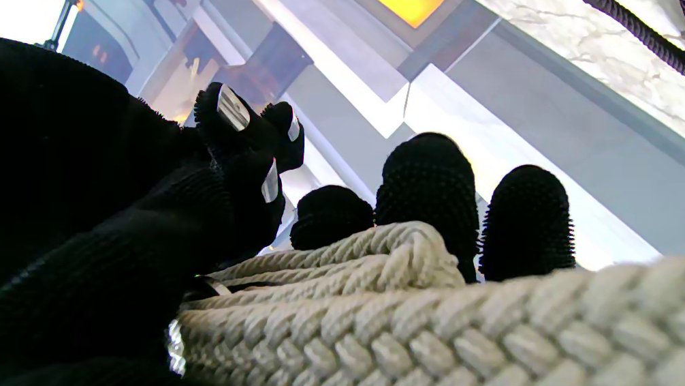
The depth of pixel [334, 92] is 51.5 cm.
Of pixel [566, 4] and pixel [489, 161], the one with the larger depth is pixel [489, 161].
The scene depth at pixel [129, 126] is 14.5 cm.
Pixel [365, 104] sits 48.7 cm from the camera.
